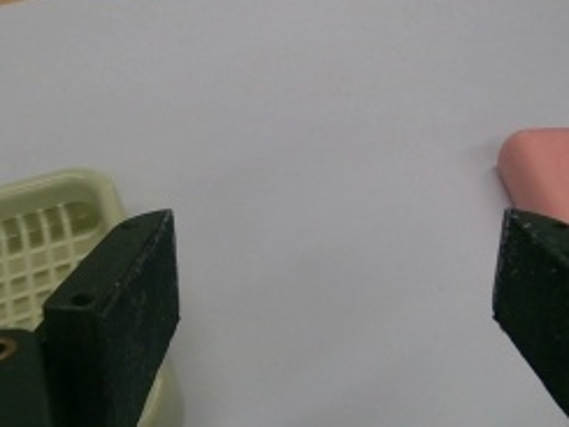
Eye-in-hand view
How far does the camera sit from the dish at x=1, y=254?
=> 21.1 centimetres.
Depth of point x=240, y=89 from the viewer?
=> 30.3 centimetres.
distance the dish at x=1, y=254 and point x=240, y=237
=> 10.3 centimetres.
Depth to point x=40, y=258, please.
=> 21.2 centimetres.
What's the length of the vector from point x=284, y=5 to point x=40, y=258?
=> 24.6 centimetres.
